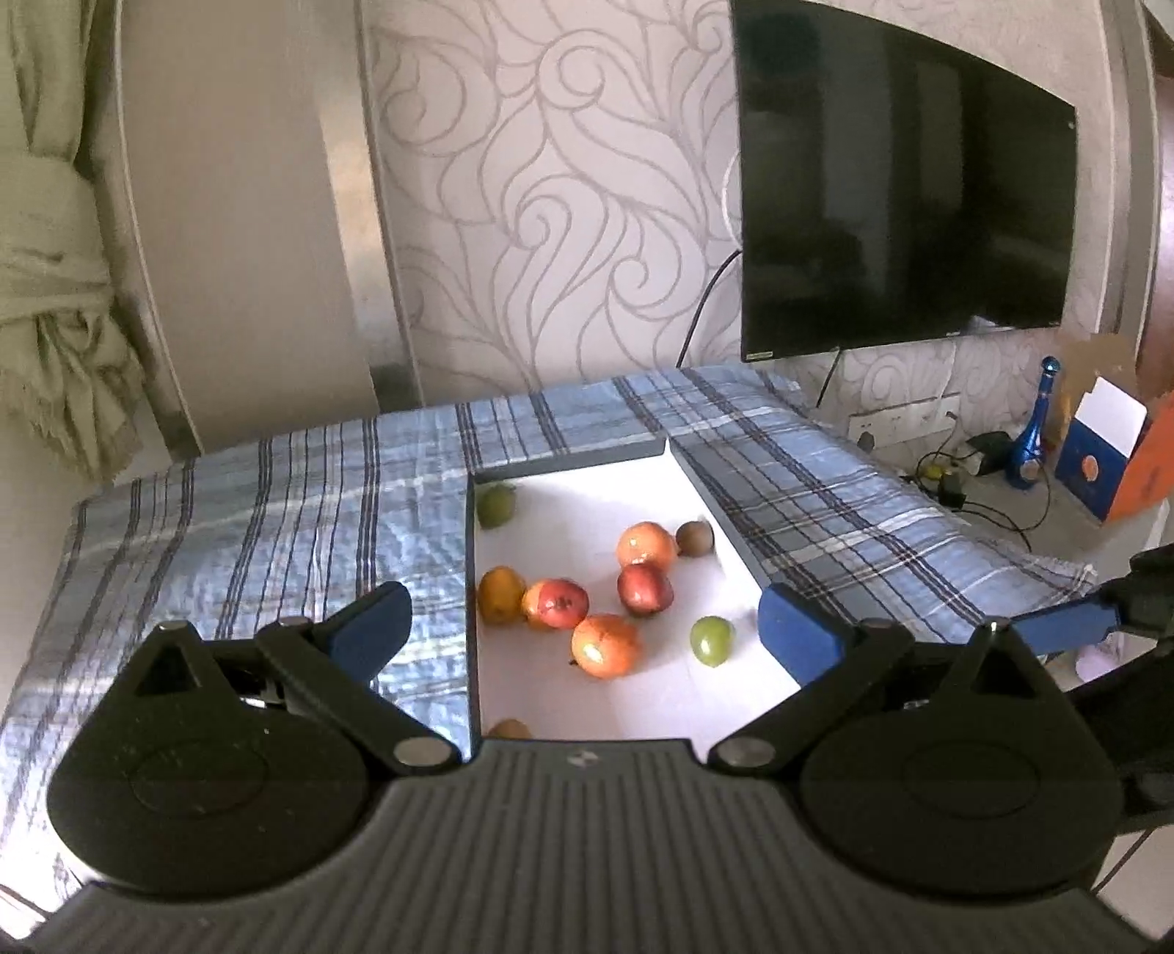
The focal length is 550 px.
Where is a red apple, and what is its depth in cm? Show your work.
Location: (642, 584)
Endpoints: (619, 597), (668, 580)
Span in the image = √((668 − 619)² + (597 − 580)²) = 52 px
Actual span ≈ 3.1 cm
Distance from the camera = focal length × actual span / span in the image = 550 × 3.1 / 52 = 32.8 cm
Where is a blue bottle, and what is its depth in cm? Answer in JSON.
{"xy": [1025, 461], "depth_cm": 94.3}
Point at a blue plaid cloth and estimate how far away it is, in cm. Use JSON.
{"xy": [230, 541], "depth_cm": 44.6}
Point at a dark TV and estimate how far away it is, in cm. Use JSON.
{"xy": [910, 177], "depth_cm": 65.9}
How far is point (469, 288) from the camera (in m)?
0.691
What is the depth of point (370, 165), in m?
0.529
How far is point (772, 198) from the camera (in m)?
0.636
